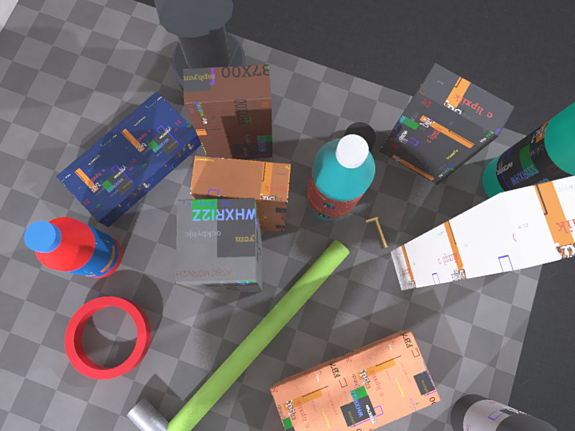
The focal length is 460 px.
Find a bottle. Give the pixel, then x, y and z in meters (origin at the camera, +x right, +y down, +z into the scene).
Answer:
(339, 177), at (0.053, -0.039, 0.474)

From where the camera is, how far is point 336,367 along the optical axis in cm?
54.5

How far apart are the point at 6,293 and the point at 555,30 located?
158.3 cm

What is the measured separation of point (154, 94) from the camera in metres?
0.612

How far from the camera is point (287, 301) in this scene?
57.3 centimetres

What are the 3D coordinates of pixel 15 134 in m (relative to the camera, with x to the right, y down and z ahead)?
(-0.373, -0.111, 0.634)

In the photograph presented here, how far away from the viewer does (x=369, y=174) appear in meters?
0.488

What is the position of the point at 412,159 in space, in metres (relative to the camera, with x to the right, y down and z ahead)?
(0.164, -0.073, 0.609)

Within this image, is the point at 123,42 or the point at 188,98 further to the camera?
the point at 123,42

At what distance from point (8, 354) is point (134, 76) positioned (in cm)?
40.1

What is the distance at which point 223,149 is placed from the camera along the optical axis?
0.590m

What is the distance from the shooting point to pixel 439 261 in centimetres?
45.0

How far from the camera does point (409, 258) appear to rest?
1.776ft

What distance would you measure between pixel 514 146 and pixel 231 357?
0.430 metres

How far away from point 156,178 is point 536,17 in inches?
53.57

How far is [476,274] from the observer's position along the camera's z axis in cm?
37.7

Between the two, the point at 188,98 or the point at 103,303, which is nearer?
the point at 188,98

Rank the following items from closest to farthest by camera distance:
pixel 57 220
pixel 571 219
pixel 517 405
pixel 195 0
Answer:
pixel 571 219 < pixel 195 0 < pixel 57 220 < pixel 517 405

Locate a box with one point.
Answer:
(231,110)
